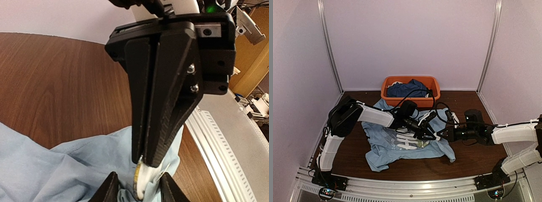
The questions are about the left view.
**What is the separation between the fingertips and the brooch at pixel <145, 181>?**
0.016 m

